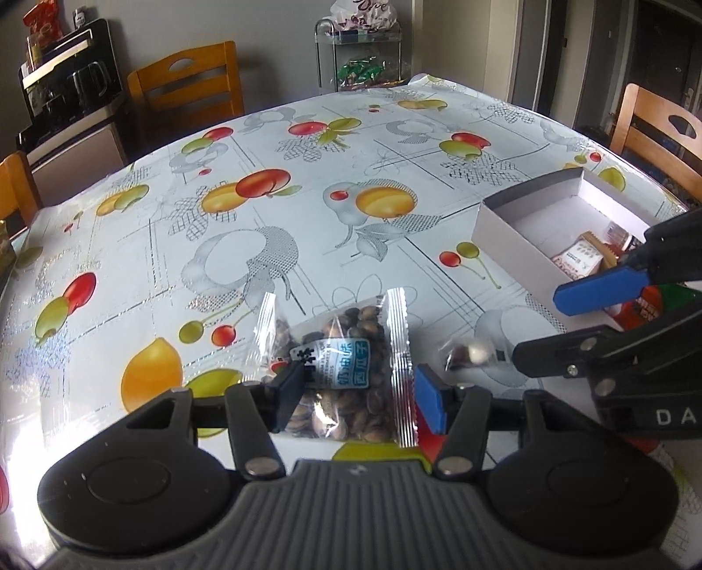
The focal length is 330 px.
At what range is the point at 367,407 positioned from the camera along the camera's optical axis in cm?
14.2

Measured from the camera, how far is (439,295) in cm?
21.9

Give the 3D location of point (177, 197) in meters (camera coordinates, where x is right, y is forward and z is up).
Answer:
(-0.207, 0.325, 0.109)

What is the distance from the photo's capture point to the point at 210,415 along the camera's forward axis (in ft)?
0.281

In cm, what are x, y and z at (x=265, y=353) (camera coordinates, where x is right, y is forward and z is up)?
(-4.6, 15.8, -3.1)

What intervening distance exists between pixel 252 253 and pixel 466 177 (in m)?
0.236

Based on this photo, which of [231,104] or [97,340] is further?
[231,104]

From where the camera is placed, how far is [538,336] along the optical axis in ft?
0.630

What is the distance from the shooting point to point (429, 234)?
0.261m

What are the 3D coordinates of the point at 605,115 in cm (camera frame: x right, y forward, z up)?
(282.4, 244.5, 200.5)

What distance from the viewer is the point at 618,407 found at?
68mm

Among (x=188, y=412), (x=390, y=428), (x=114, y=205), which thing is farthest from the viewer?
(x=114, y=205)

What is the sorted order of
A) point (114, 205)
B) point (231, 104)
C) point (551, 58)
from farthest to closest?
point (551, 58), point (231, 104), point (114, 205)

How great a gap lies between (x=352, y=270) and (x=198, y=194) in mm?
218

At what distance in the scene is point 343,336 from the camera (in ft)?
0.497

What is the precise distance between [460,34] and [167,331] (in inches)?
89.60

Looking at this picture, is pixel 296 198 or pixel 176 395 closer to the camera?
pixel 176 395

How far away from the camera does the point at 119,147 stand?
74.5cm

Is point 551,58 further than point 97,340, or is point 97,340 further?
point 551,58

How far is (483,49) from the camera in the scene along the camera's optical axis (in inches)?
66.27

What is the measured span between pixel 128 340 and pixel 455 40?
2.260 meters

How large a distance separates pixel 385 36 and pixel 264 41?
49.9cm

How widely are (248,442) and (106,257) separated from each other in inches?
12.45
